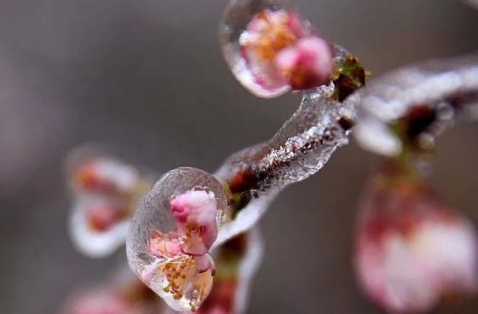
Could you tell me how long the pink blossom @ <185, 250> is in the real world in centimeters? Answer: 1.5 centimeters
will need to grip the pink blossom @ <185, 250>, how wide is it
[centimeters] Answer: 0.8 centimeters
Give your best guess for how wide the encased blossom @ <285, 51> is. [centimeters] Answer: 1.0 centimeters
